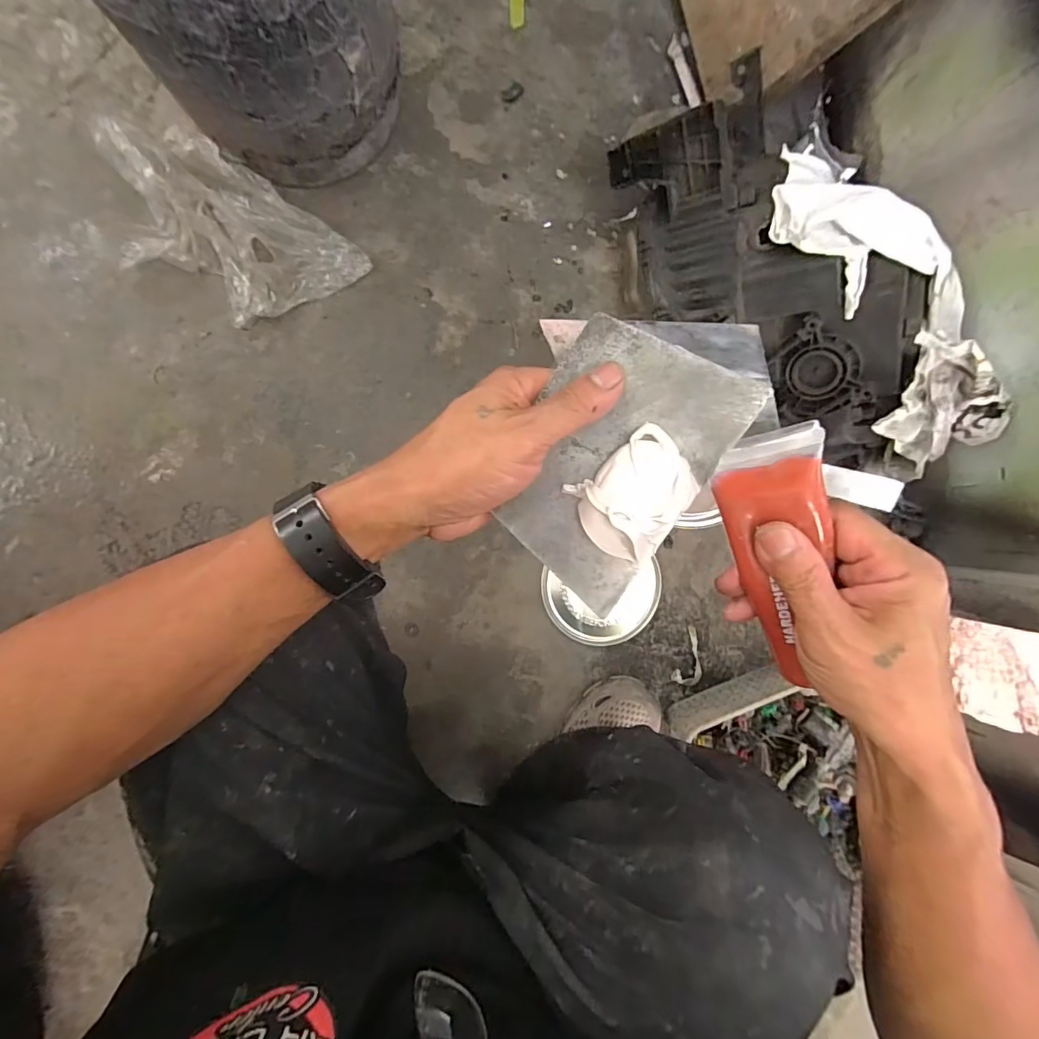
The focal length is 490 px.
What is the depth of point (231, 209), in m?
0.542
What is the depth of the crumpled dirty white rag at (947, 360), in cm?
52.3
